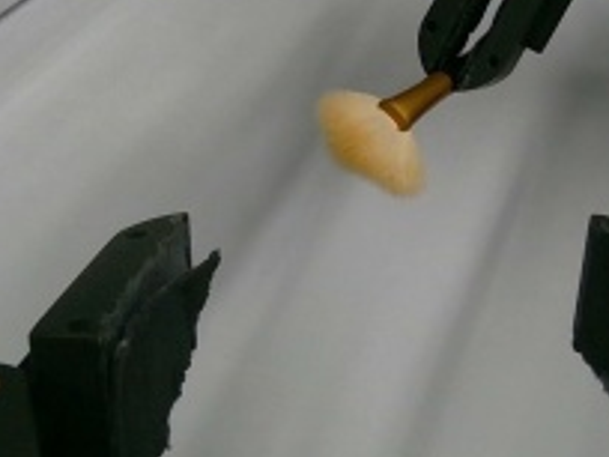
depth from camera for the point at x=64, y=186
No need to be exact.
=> 256 mm.
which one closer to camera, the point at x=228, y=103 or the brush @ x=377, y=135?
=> The brush @ x=377, y=135.
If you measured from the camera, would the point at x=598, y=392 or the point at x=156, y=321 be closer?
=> The point at x=156, y=321.
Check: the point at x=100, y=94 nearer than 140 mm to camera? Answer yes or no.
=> No.
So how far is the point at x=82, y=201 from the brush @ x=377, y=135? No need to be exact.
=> 157 mm.
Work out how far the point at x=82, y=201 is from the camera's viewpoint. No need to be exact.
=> 253 mm.
